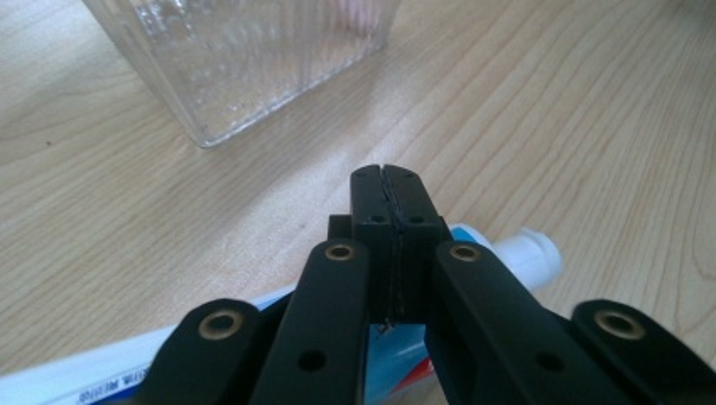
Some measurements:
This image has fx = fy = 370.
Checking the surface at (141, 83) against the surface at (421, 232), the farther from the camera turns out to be the surface at (141, 83).
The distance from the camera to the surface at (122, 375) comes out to 8.7 cm.
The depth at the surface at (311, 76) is 15.0 cm.
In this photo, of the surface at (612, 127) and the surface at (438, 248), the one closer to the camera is the surface at (438, 248).
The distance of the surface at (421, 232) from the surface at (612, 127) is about 13.8 cm.
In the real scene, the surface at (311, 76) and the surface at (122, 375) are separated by 11.8 cm, point to point.
